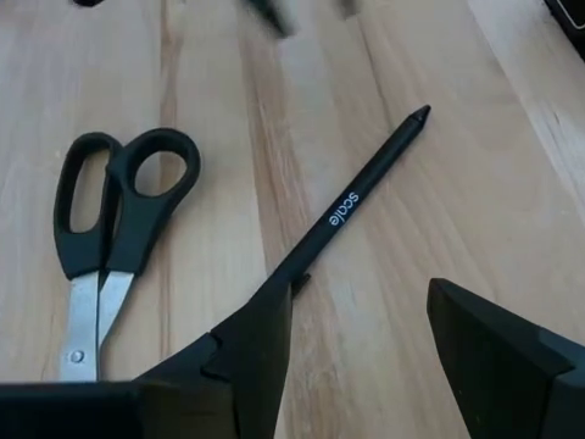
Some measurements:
Q1. Going left to right through the image, is the scissors at (x=104, y=238) the first of the scissors at (x=104, y=238) and the black pen at (x=347, y=207) you would count?
A1. Yes.

Q2. Turning the image 90 degrees counterclockwise, in which half would the scissors at (x=104, y=238) land, bottom or top?
A2. Bottom.

